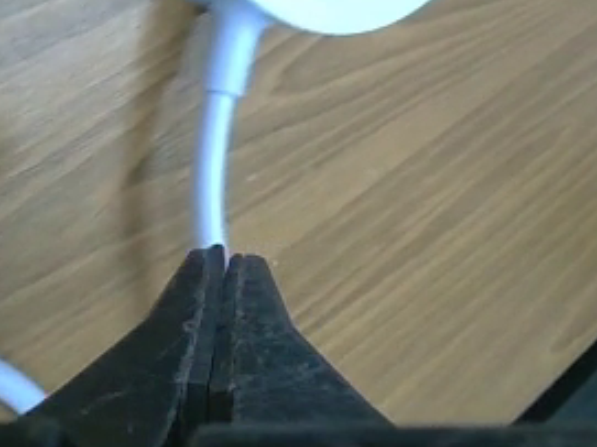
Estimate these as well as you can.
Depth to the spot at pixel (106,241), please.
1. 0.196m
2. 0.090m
1
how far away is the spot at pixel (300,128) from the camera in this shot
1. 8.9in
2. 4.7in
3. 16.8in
1
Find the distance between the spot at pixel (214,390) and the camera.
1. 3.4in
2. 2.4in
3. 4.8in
1
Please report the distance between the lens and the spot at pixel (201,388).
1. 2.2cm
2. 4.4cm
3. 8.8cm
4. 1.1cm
3
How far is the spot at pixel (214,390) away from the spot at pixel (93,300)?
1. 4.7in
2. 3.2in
1
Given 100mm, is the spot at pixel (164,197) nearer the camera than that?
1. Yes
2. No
2
